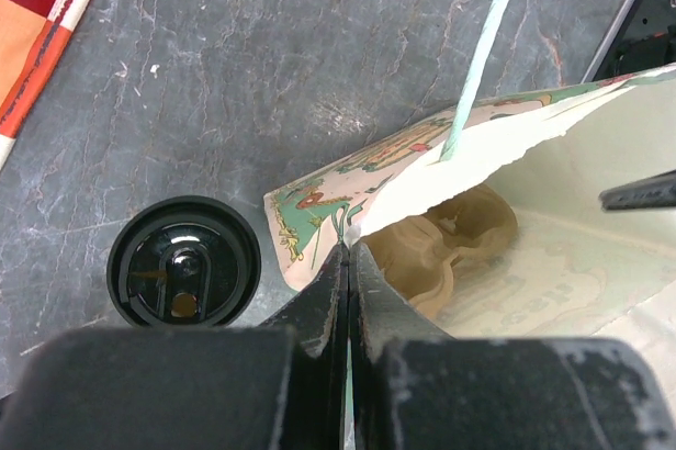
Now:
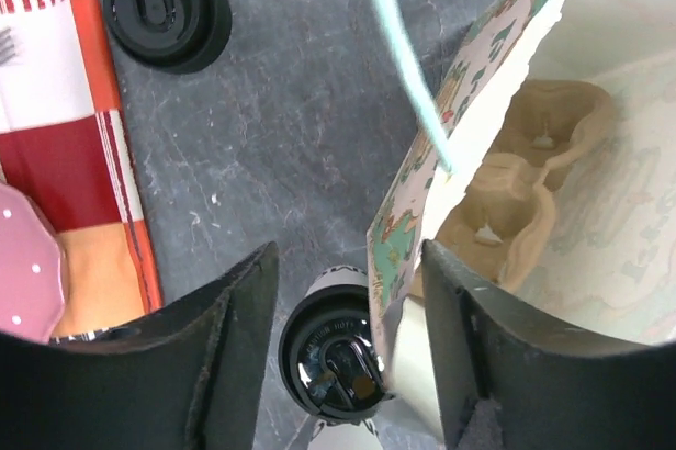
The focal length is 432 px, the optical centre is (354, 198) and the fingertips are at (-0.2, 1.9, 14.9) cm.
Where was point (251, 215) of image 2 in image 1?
[177, 108]
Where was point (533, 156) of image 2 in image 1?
[445, 236]
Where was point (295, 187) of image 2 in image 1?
[234, 113]
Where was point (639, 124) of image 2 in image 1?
[521, 257]
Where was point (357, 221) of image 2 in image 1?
[264, 179]
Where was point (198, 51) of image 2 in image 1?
out of view
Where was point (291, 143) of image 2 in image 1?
[258, 76]
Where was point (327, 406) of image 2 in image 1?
[138, 301]
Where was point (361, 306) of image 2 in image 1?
[235, 234]
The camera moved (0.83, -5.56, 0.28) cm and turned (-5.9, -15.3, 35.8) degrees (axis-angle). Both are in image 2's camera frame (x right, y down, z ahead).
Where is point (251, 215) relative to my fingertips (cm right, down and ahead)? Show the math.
In image 1: (177, 108)
Lens distortion: small
Without the rotation = (177, 108) rotated by (5.9, 15.3, -35.8) degrees = (263, 153)
Shift in y = 153 − 215 = -62 px
Pixels from centre = 153 − 198 = -45 px
Depth = (focal length × move down − pixels from centre × move ahead) ÷ shift = (432 × (-5.56) − (-45) × 0.28) ÷ (-62) = (-2401.92 − (-12.6)) ÷ (-62) = -2389.32 ÷ (-62) = 38.5 cm
Right of the camera = (x − centre x) × depth ÷ focal length = (251 − 354) × 38.5 ÷ 432 = -9.2 cm
Down from the camera = (y − centre y) × depth ÷ focal length = (215 − 198) × 38.5 ÷ 432 = 1.5 cm
From the fingertips = (right, down, depth) − fingertips = (-9.2, 1.5, 38.5) − (-0.2, 1.9, 14.9) = (-9.0, -0.4, 23.6) cm
Is that point where the fingertips would close? no
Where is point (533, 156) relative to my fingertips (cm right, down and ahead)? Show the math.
In image 1: (445, 236)
Lens distortion: small
Without the rotation = (445, 236) rotated by (5.9, 15.3, -35.8) degrees = (560, 91)
Shift in y = 91 − 156 = -65 px
Pixels from centre = 91 − 198 = -107 px
Depth = (focal length × move down − pixels from centre × move ahead) ÷ shift = (432 × (-5.56) − (-107) × 0.28) ÷ (-65) = (-2401.92 − (-29.96)) ÷ (-65) = -2371.96 ÷ (-65) = 36.5 cm
Right of the camera ≈ 15.3 cm
Down from the camera ≈ -3.5 cm
From the fingertips = (right, down, depth) − fingertips = (15.3, -3.5, 36.5) − (-0.2, 1.9, 14.9) = (15.5, -5.4, 21.6) cm
Is that point where the fingertips would close? no
